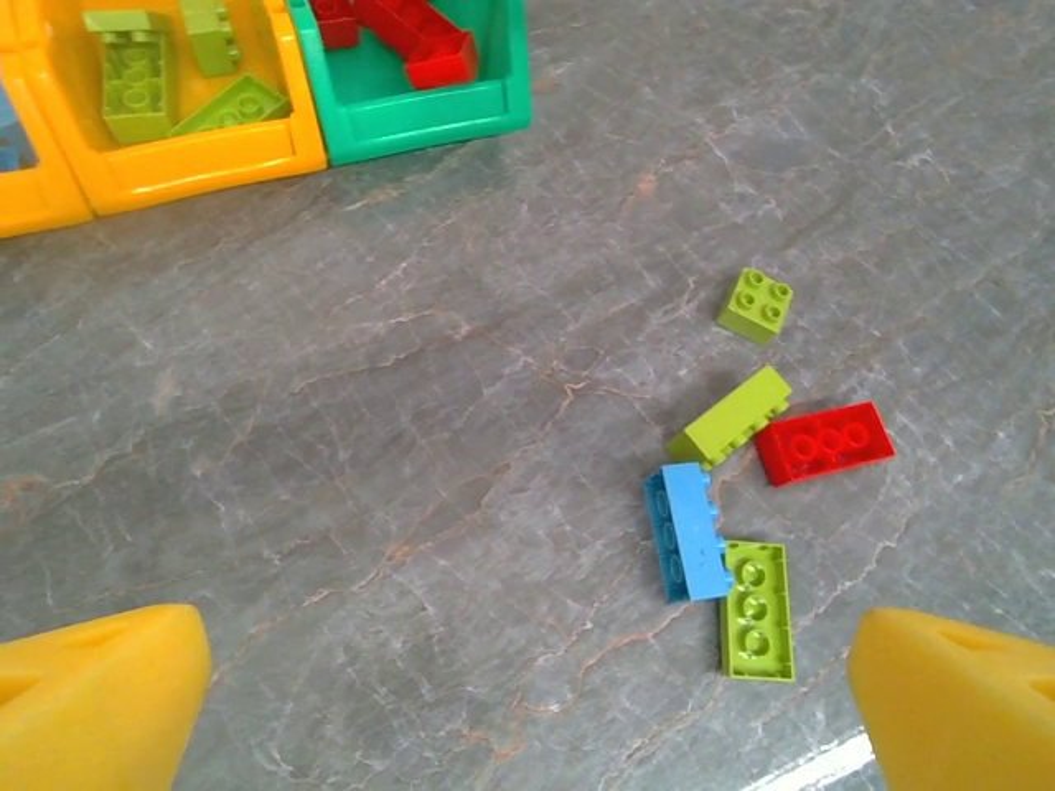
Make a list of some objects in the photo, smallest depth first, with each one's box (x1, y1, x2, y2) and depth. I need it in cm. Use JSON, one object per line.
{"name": "blue toy brick", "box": [645, 463, 734, 601], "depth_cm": 30.0}
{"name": "green toy brick", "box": [720, 541, 795, 682], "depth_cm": 31.2}
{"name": "yellow plastic bin", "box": [0, 7, 92, 239], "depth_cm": 31.4}
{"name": "yellow plastic bin", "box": [12, 0, 326, 214], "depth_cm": 31.4}
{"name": "green toy brick", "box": [668, 366, 791, 470], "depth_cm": 33.1}
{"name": "red toy brick", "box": [755, 402, 895, 486], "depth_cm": 34.2}
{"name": "green plastic bin", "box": [288, 0, 531, 165], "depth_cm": 34.8}
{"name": "red toy brick", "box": [406, 31, 478, 91], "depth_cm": 36.0}
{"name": "green toy brick", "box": [717, 269, 795, 344], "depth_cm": 36.7}
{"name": "green toy brick", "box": [102, 31, 176, 145], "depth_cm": 36.8}
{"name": "green toy brick", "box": [170, 74, 292, 137], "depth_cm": 37.9}

